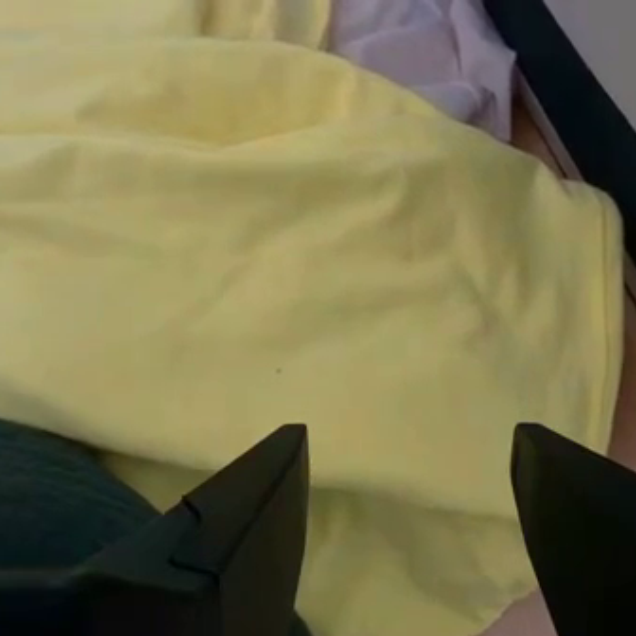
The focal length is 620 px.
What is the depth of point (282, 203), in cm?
21.7
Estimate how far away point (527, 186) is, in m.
0.227
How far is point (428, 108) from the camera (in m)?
0.227
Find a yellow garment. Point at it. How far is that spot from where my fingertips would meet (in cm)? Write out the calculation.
Where the fingertips would meet: pixel (412, 449), depth ~ 10.9 cm
Yellow garment: pixel (214, 247), depth ~ 21.9 cm
Ahead = object depth - fingertip depth = 21.9 - 10.9 = 11.0 cm
Right of the fingertips ~ -6.0 cm
Down from the fingertips ~ -5.3 cm
Total distance = sqrt(ahead**2 + right**2 + down**2) = sqrt(11.0**2 + (-6.0)**2 + (-5.3)**2) = 13.6 cm
